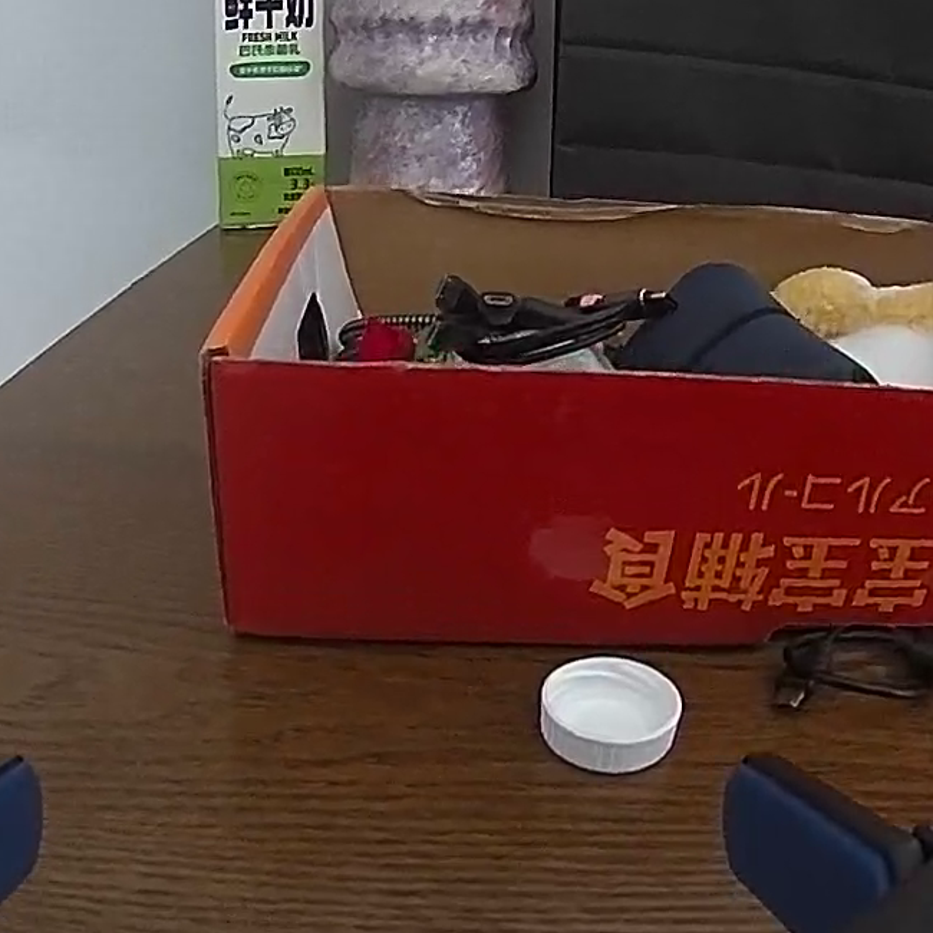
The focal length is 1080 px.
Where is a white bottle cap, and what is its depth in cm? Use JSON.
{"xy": [610, 716], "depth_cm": 21.6}
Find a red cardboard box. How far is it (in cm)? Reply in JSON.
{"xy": [754, 544], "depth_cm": 23.5}
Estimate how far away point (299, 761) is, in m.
0.219
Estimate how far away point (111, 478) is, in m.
0.344
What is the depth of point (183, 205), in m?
0.803
